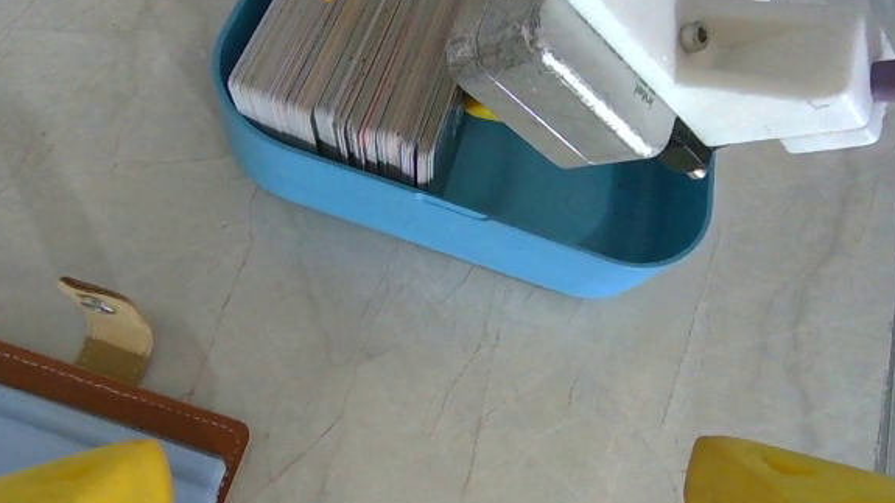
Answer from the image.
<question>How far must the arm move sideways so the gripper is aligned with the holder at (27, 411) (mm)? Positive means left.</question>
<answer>+121</answer>
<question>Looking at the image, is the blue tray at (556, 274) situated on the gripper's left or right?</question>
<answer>right</answer>
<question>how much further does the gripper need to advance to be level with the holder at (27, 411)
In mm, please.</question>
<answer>75</answer>
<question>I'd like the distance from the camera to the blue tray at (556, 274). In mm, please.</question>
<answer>226</answer>
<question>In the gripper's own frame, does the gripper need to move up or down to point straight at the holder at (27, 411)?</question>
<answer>down</answer>
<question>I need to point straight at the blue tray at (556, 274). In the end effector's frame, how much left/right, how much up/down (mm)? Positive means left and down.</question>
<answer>[-49, +38]</answer>
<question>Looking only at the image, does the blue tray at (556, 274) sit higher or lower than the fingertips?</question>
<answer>higher</answer>
